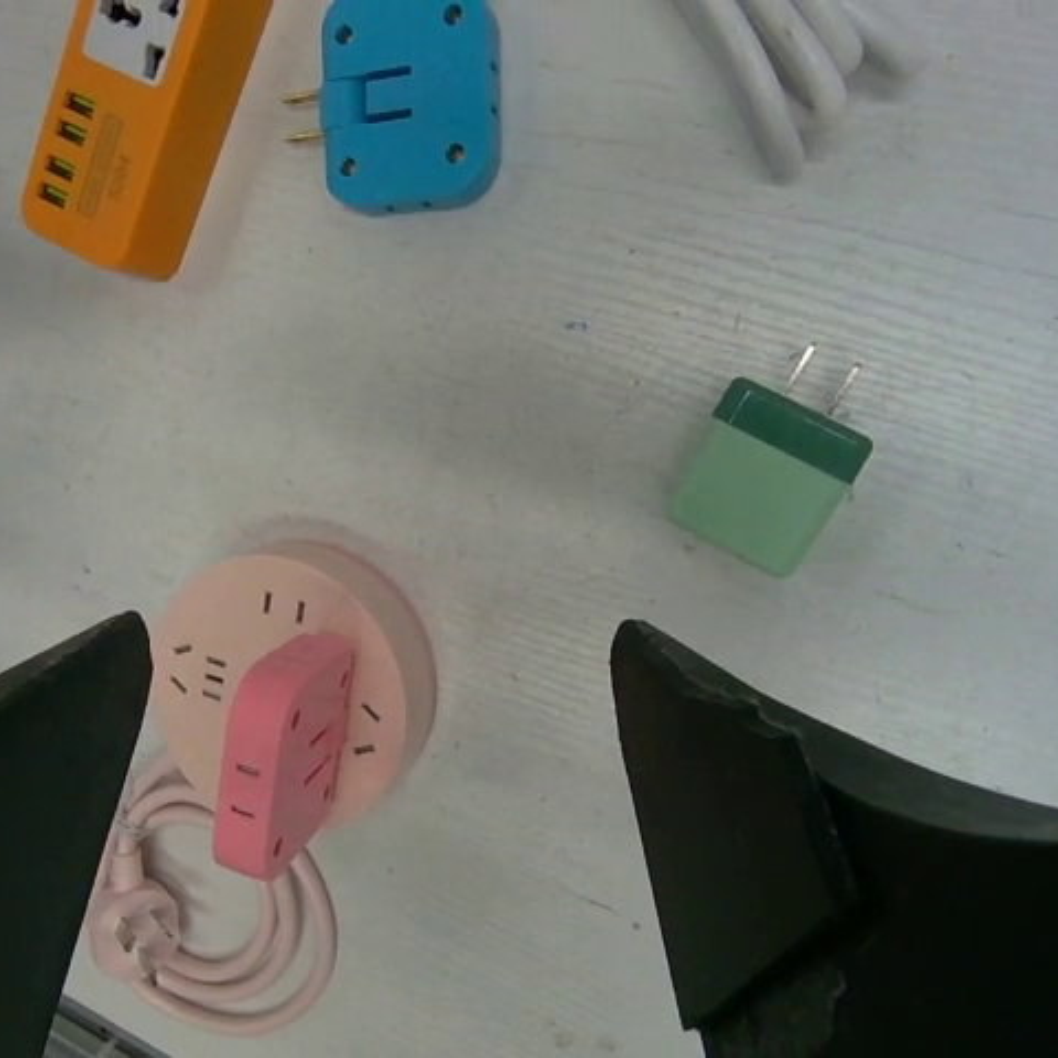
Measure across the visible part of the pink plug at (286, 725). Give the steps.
True span ≈ 7.0 cm
Opposite edges: (261, 877), (302, 636)
Span in the image = √((302 − 261)² + (877 − 636)²) = 244 px
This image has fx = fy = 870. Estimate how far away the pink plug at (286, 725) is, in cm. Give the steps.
Depth = focal length × true span / span in the image = 870 × 7.0 / 244 = 25.0 cm
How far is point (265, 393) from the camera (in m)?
0.314
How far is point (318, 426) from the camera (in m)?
0.309
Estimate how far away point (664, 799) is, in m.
0.119
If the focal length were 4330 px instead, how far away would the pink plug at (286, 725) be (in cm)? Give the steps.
Depth = focal length × true span / span in the image = 4330 × 7.0 / 244 = 124.2 cm
